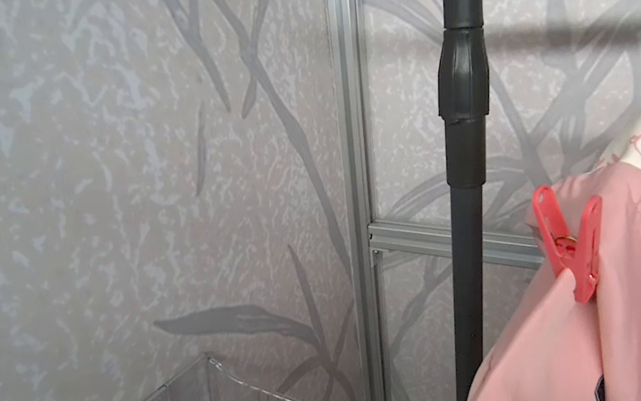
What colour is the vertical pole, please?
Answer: Dark grey, nearly black
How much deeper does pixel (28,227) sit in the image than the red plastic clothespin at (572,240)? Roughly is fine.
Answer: Approximately 106 millimetres
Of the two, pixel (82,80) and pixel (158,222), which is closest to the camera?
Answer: Pixel (82,80)
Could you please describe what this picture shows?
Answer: A pink cloth with a reddish-pink clothespin clipped to it hangs beside a dark pole and a metal frame, in front of a wall with a grey leaf pattern, with the edge of a clear plastic container at the bottom.
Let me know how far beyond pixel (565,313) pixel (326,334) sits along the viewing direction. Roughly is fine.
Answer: Approximately 434 millimetres
